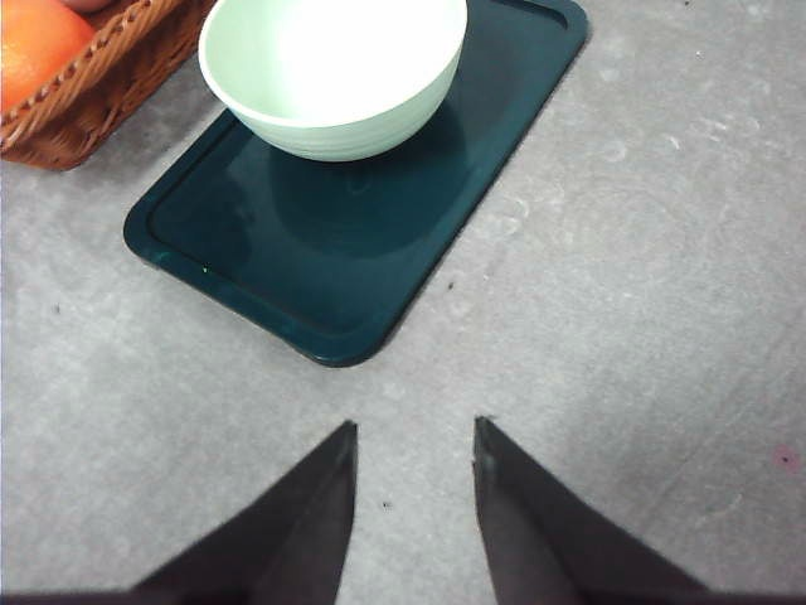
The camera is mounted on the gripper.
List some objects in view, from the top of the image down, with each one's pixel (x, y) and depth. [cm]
orange fruit: [39, 38]; 30.2 cm
brown wicker basket: [136, 44]; 30.4 cm
light green bowl: [320, 80]; 33.1 cm
dark green tray: [326, 259]; 29.2 cm

